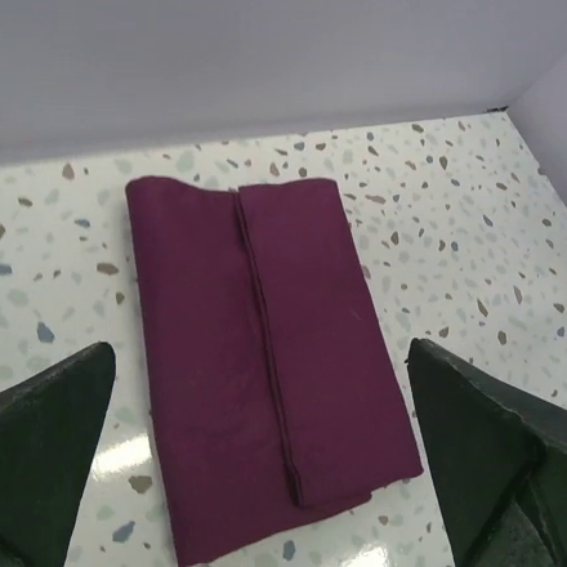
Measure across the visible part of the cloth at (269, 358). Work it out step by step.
True size ≈ 34.0 cm
Opposite edges: (238, 191), (301, 524)
Size in pixels = √((301 - 238)² + (524 - 191)²) = 339 px
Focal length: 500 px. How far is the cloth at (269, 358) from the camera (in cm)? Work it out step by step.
Depth = focal length × true size / size in pixels = 500 × 34.0 / 339 = 50.1 cm
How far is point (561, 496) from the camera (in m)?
0.069
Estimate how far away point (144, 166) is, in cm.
56.6
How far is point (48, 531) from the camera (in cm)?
10.4
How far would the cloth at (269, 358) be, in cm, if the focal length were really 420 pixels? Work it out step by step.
Depth = focal length × true size / size in pixels = 420 × 34.0 / 339 = 42.1 cm
